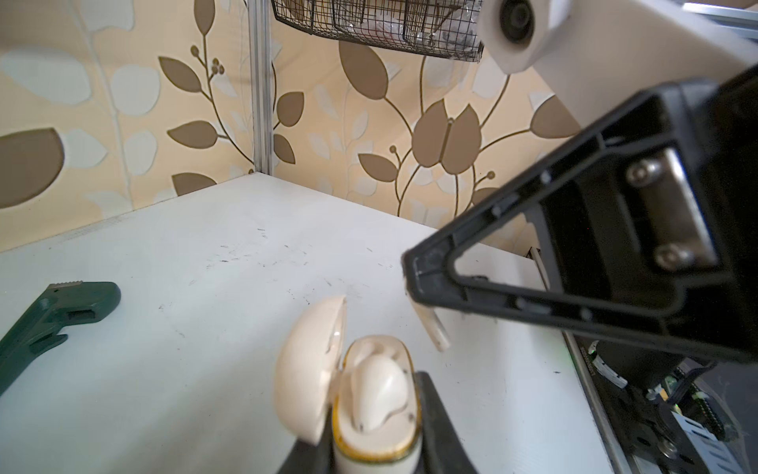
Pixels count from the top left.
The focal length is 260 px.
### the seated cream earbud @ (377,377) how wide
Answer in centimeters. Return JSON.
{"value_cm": 1.5}

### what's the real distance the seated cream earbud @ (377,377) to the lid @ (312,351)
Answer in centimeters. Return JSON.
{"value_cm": 2.0}

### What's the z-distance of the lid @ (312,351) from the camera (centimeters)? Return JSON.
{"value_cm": 7.5}

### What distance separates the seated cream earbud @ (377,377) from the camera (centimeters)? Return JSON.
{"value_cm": 6.8}

